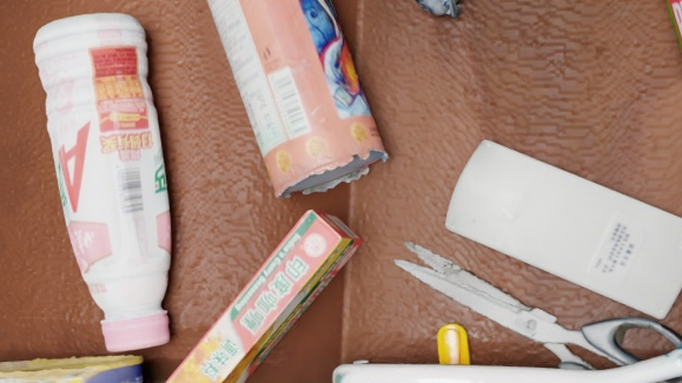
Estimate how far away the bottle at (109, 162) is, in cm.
65.6
